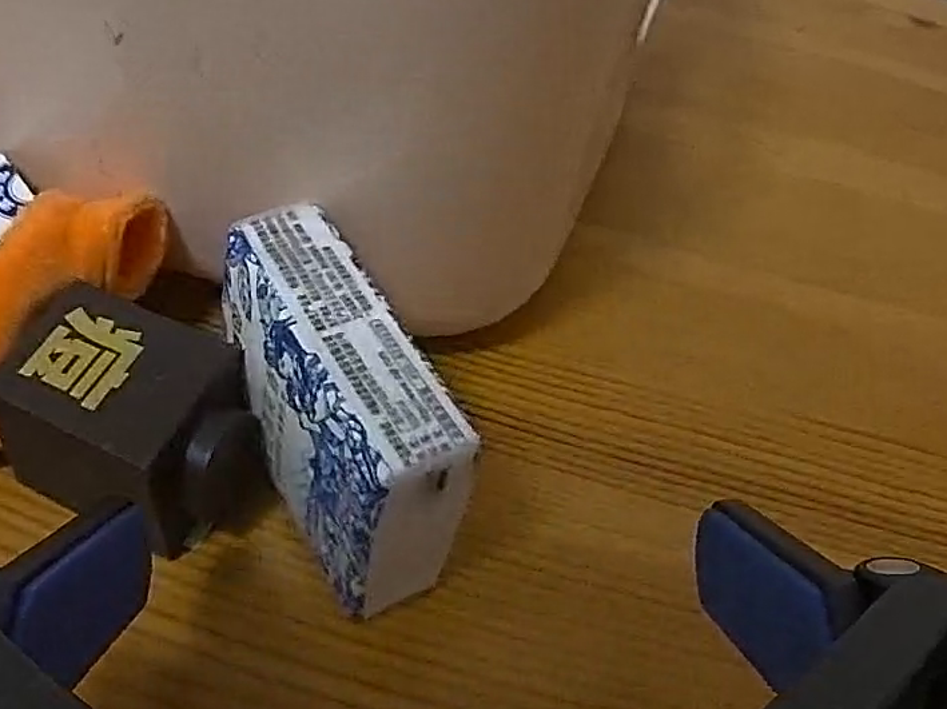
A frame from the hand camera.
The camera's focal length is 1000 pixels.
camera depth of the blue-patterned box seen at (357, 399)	15.3 cm
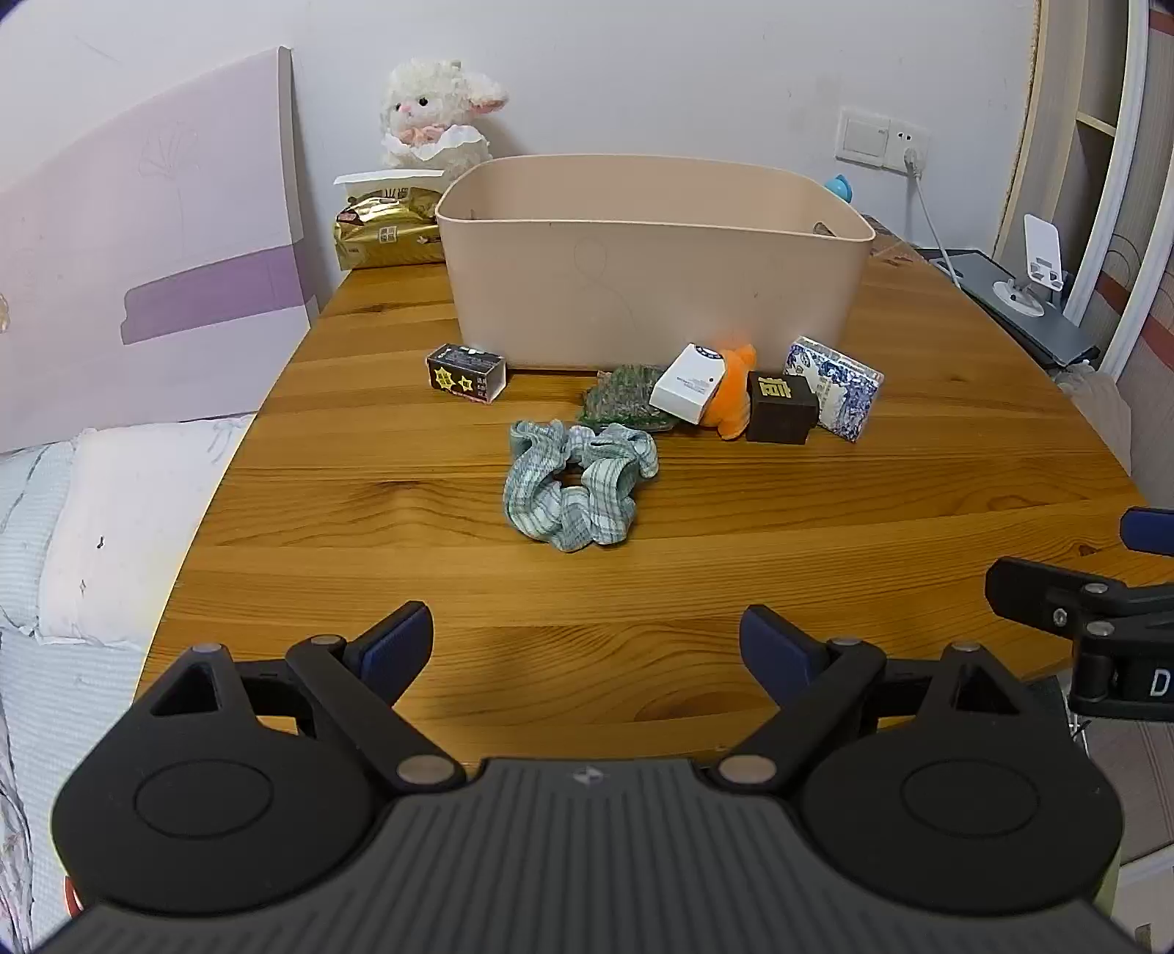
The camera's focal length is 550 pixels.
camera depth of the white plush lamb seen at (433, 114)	50.4 cm
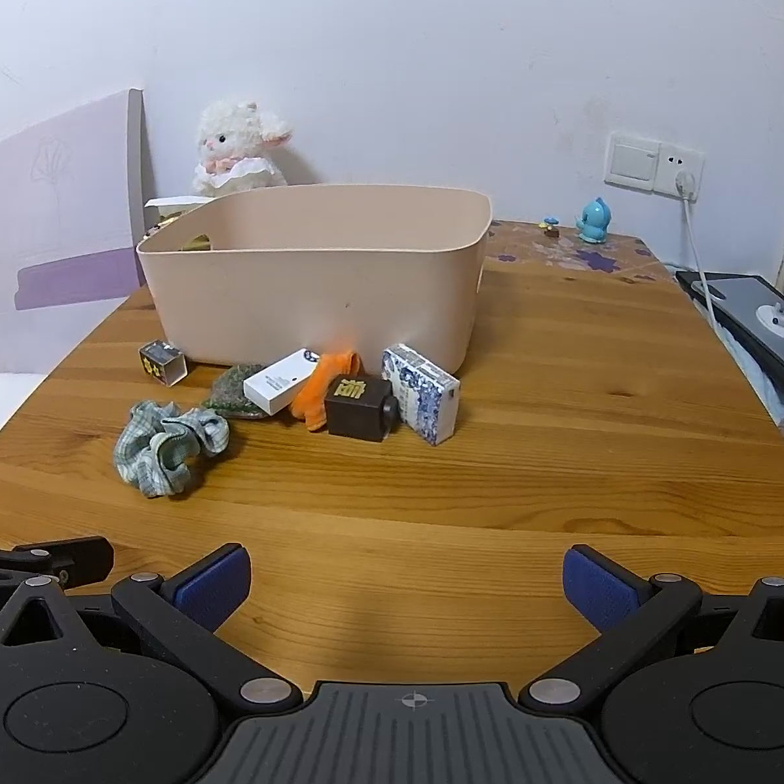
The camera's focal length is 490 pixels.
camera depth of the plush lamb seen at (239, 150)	57.7 cm
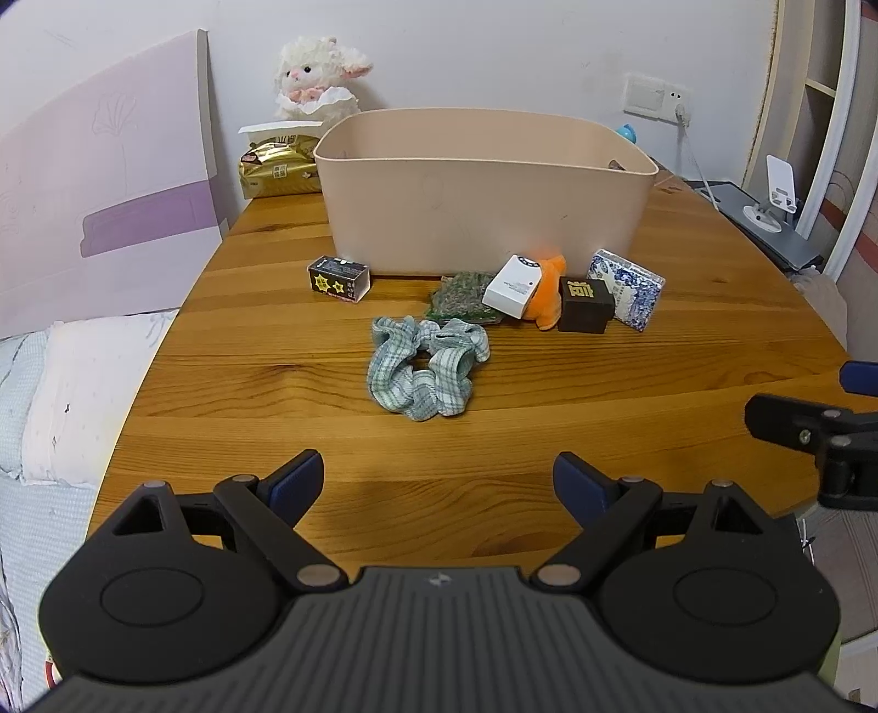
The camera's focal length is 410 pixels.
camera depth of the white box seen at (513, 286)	28.8 cm
